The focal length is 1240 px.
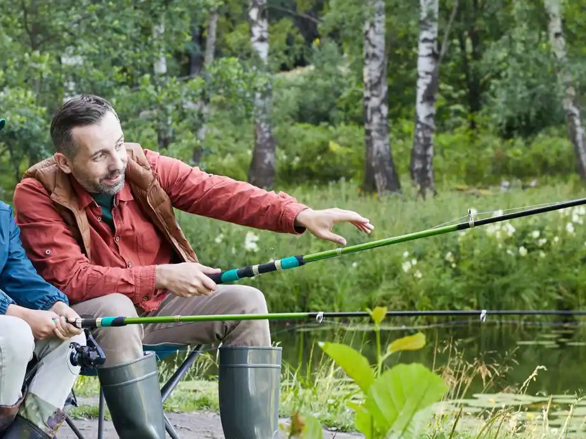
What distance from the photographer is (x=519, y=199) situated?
42.0 feet

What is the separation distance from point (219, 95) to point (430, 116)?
4364 millimetres

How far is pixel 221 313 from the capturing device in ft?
10.2

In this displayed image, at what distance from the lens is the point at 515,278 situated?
347 inches

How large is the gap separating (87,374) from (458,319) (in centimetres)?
633

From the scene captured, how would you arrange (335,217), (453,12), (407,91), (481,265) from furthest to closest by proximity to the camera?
(407,91), (453,12), (481,265), (335,217)

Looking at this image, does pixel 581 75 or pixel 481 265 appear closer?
pixel 481 265

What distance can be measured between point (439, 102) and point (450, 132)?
562 millimetres

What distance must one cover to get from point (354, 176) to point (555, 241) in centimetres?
1038

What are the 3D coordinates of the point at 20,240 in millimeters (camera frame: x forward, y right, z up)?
(3169, -701, -54)

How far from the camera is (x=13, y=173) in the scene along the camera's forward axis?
18.5 meters

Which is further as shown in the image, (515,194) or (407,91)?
(407,91)

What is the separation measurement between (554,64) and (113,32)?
19.3ft

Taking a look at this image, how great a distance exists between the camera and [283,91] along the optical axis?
58.4 feet

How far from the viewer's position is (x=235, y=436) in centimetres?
299

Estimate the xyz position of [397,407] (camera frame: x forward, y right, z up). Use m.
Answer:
(1.11, 0.09, -0.17)

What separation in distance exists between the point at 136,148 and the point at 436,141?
17245 mm

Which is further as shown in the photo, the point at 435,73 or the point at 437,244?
the point at 435,73

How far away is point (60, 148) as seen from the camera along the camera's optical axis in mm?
3086

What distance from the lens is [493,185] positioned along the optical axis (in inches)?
748

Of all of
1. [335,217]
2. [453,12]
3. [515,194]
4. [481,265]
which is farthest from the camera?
[453,12]

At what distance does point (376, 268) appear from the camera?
9.13m

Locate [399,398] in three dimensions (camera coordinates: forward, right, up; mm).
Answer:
(1104, 94, -158)
